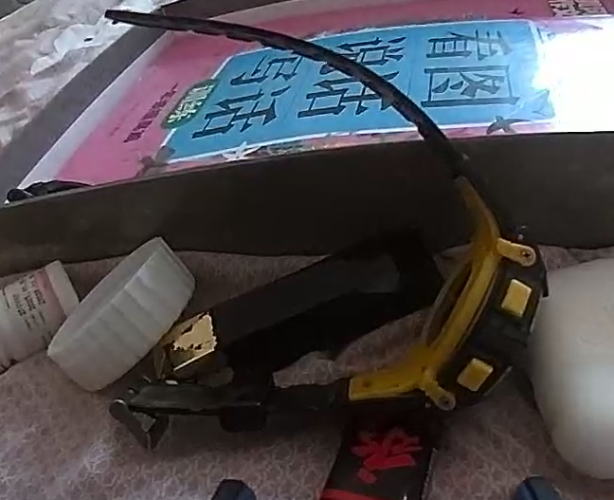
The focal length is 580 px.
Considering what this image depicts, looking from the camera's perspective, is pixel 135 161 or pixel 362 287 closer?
pixel 362 287

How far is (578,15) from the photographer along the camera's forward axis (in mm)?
269

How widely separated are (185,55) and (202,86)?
0.06 meters

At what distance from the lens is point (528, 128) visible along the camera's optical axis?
194 mm

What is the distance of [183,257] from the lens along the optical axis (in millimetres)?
190

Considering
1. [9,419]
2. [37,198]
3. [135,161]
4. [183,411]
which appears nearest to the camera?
[183,411]

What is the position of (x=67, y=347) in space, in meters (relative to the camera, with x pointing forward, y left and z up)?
(0.156, 0.069, -0.026)

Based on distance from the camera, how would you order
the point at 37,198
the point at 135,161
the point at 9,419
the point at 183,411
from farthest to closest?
the point at 135,161 > the point at 37,198 > the point at 9,419 > the point at 183,411

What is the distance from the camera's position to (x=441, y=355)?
123 mm

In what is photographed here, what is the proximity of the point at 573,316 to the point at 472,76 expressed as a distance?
0.14 metres

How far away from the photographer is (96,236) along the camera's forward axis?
0.20m

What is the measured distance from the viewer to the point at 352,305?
0.15 meters

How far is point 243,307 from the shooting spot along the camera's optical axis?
6.15 inches

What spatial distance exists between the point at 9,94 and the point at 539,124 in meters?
0.40

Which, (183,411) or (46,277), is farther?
(46,277)

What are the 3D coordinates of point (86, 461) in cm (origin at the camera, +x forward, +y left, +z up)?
(14.2, 6.1, -5.4)

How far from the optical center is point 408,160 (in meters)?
0.15

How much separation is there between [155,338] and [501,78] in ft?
0.56

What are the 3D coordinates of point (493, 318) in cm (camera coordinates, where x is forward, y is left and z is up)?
(11.5, -3.8, -1.4)

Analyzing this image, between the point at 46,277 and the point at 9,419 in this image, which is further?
the point at 46,277

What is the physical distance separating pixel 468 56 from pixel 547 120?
7.0 centimetres

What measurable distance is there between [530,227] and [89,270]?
14.9cm

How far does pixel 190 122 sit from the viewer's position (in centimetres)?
26.8
